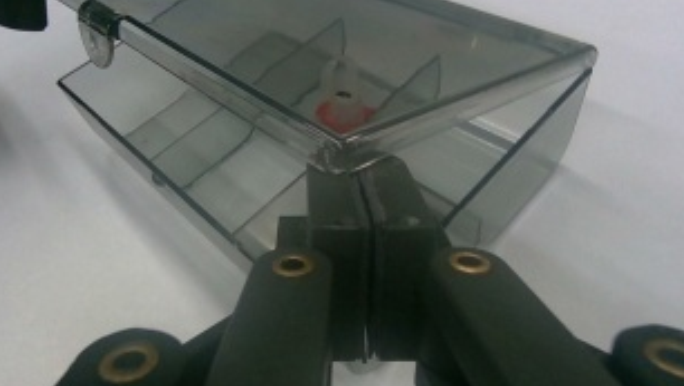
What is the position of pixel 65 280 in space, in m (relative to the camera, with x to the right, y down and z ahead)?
(-0.116, 0.037, 0.198)

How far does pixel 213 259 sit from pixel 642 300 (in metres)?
0.151

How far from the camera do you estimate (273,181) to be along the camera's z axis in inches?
8.40

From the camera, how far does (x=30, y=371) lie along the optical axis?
0.174 meters

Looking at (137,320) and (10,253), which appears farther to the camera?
(10,253)

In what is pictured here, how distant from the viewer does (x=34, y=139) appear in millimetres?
263

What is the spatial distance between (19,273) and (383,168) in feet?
0.613

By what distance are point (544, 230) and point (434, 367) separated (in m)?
0.118

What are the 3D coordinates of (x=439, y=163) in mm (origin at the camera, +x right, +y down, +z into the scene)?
(40, -12, 204)

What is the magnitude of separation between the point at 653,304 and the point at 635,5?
0.550ft

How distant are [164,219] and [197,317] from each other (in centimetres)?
5.4

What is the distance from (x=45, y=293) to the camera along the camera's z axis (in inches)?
7.68

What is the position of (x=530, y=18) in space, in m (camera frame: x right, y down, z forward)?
(0.098, -0.091, 0.258)

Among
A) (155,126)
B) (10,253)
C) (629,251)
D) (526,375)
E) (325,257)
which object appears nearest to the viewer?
(526,375)

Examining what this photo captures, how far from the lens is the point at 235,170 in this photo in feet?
0.727

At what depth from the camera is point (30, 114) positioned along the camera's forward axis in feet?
0.912

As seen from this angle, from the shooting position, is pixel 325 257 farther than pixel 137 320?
No

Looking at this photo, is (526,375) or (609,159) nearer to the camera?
(526,375)

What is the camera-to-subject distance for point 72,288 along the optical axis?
0.195 meters

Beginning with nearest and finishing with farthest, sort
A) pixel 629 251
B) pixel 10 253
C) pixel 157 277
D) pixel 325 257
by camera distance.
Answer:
pixel 325 257 → pixel 629 251 → pixel 157 277 → pixel 10 253

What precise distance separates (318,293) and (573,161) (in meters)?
0.163

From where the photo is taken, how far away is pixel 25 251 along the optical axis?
0.212m

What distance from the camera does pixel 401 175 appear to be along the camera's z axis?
0.319ft
